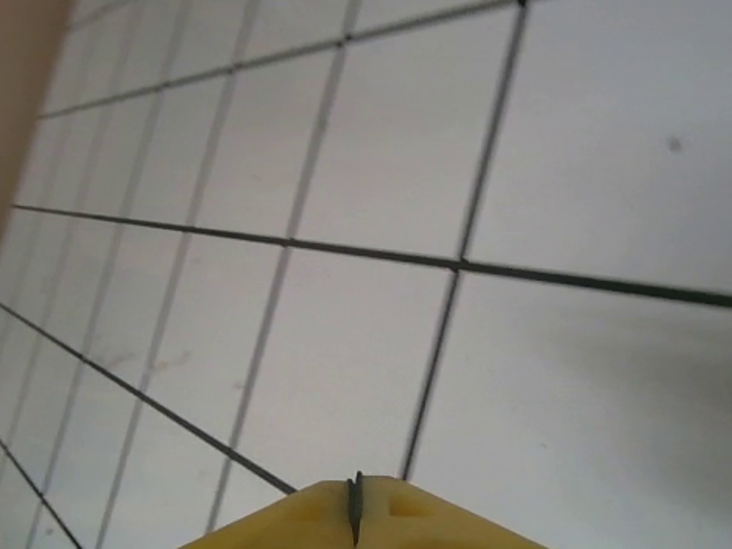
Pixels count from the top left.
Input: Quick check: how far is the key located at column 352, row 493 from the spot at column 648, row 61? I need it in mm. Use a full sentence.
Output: The actual distance between the key located at column 352, row 493 and the spot at column 648, row 61 is close to 162 mm.
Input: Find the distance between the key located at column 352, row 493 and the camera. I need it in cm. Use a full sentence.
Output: The key located at column 352, row 493 sits 8.3 cm from the camera.
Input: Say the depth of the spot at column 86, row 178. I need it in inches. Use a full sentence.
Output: From the viewpoint of this photo, the spot at column 86, row 178 is 19.9 in away.
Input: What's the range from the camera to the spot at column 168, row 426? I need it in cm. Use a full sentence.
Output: From where the picture was taken, the spot at column 168, row 426 is about 31.9 cm away.
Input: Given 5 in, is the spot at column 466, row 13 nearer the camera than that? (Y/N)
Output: N
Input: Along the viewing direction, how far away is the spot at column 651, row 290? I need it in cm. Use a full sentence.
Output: The range from the camera to the spot at column 651, row 290 is 16.7 cm.
